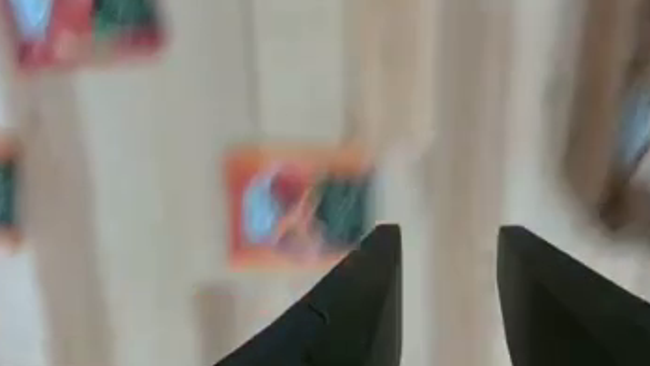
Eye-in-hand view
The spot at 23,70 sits 32.0 centimetres from the camera.
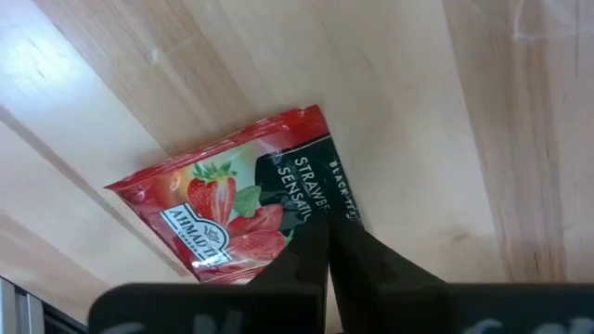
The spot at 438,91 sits 8.0 centimetres from the camera.
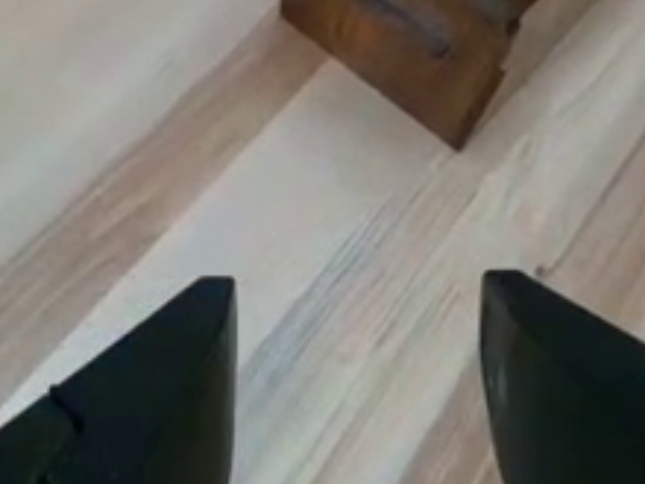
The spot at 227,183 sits 29.6 centimetres from the camera.
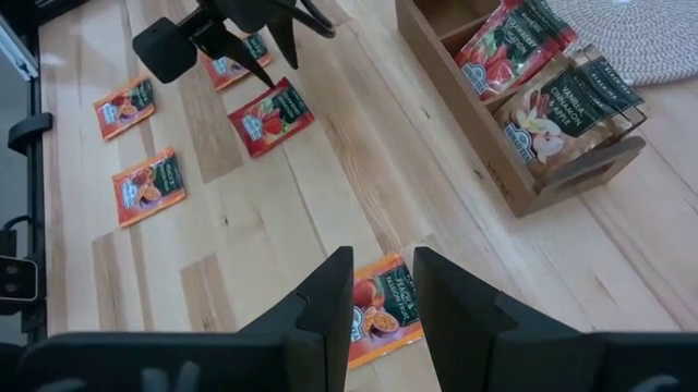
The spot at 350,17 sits 40.1 centimetres from the camera.
